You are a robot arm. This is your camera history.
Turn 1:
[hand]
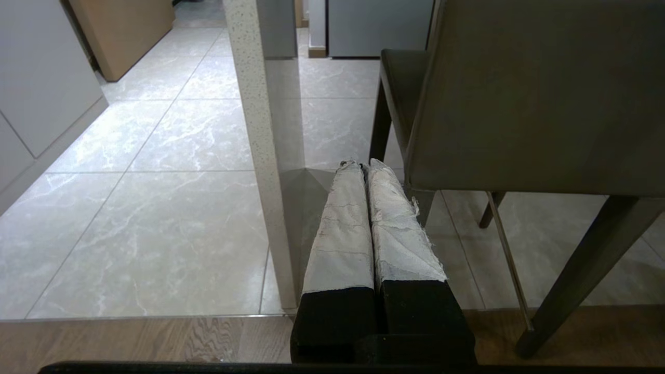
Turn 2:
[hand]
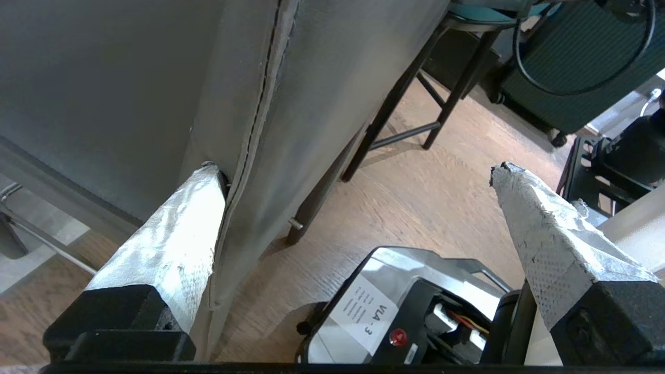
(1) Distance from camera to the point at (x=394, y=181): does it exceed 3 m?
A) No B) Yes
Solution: A
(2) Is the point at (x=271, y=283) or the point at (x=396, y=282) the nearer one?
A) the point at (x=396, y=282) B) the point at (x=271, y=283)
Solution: A
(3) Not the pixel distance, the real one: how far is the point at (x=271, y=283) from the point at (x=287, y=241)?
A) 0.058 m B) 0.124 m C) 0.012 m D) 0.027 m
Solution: B
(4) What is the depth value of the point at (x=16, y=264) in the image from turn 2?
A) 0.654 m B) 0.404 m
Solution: A
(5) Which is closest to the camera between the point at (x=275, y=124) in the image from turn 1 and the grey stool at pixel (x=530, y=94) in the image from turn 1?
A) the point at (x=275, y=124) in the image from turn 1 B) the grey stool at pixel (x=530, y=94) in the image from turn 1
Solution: B
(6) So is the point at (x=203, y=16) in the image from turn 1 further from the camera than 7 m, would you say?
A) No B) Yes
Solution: A
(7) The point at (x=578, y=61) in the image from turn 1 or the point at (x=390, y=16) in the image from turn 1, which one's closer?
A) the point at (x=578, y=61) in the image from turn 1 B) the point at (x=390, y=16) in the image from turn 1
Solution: A
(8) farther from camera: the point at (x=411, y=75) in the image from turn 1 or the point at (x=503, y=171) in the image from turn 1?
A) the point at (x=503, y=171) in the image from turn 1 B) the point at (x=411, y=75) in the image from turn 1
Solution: B
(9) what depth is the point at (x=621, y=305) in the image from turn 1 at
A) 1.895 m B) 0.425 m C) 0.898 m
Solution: C
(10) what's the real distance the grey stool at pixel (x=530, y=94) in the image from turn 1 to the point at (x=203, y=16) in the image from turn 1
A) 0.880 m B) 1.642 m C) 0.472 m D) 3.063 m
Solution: D
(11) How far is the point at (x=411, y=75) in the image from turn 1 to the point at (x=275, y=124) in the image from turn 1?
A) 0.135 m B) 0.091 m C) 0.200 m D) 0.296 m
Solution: D
